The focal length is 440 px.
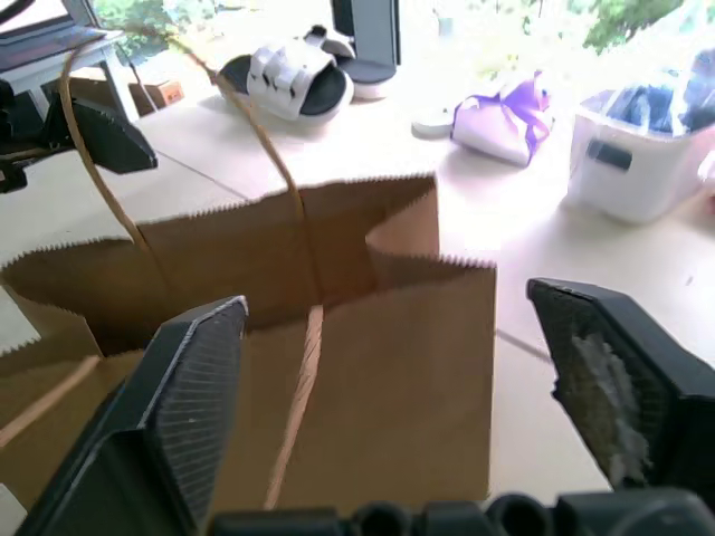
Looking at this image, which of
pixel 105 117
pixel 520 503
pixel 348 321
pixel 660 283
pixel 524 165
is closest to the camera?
pixel 520 503

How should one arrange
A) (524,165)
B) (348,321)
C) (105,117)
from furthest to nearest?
(524,165), (105,117), (348,321)

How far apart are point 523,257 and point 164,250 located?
0.904 feet

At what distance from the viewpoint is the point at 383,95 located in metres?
0.627

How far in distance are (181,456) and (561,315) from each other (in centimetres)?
7.3

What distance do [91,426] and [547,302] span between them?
0.278 ft

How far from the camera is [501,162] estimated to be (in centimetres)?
47.5

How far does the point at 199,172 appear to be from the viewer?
0.542 meters

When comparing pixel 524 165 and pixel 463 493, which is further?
pixel 524 165

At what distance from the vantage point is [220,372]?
0.281 ft

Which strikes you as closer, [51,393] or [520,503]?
[520,503]

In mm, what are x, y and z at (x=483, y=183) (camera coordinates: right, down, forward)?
(134, -88, 453)

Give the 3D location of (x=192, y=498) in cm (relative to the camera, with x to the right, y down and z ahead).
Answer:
(-2.5, 3.6, 6.9)

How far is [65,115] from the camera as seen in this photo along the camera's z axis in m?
0.208

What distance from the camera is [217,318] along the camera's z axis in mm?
86

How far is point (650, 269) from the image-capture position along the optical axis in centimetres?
34.0

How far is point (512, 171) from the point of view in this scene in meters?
0.460

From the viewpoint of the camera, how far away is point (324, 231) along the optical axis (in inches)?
9.30

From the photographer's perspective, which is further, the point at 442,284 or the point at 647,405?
the point at 442,284

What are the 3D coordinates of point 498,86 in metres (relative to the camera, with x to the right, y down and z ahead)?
(0.159, -0.199, 0.477)

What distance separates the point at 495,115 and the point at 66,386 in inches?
17.42

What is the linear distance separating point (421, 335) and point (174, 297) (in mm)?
153

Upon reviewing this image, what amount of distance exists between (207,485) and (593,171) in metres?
0.388
